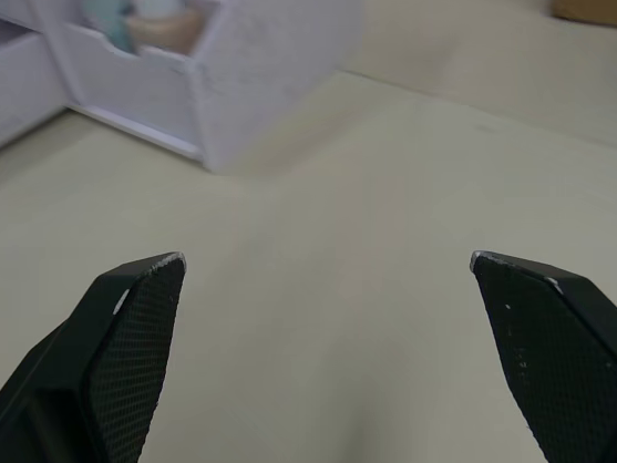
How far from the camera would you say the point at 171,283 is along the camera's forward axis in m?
0.091

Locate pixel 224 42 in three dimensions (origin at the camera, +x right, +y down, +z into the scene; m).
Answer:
(-0.042, -0.094, 0.213)

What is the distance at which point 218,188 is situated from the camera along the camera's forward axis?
25.1 centimetres

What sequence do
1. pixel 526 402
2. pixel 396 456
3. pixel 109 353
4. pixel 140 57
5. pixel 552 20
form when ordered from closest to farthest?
1. pixel 109 353
2. pixel 526 402
3. pixel 396 456
4. pixel 140 57
5. pixel 552 20

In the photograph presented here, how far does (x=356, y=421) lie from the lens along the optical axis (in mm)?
139

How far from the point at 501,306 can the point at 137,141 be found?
0.843 ft

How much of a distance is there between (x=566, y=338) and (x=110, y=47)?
10.17 inches

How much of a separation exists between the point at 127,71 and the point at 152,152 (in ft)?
0.171

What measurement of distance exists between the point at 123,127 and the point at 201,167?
0.208ft

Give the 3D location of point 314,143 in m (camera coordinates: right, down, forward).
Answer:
(0.003, -0.057, 0.280)

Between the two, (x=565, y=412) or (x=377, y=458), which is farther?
(x=377, y=458)

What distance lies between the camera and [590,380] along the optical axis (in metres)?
0.066

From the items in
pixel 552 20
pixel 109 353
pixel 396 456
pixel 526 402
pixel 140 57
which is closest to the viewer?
pixel 109 353

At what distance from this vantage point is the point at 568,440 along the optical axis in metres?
0.071

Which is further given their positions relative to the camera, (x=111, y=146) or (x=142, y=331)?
(x=111, y=146)

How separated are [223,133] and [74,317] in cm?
19.3

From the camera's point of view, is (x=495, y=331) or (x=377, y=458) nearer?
(x=495, y=331)

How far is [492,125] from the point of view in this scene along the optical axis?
28.9 centimetres

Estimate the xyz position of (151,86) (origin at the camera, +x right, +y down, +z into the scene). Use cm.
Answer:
(-8.9, -8.2, 23.9)

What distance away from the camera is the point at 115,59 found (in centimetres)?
24.2

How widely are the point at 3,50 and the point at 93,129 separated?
0.069 metres

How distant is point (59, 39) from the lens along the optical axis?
0.249m

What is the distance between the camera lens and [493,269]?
0.315ft
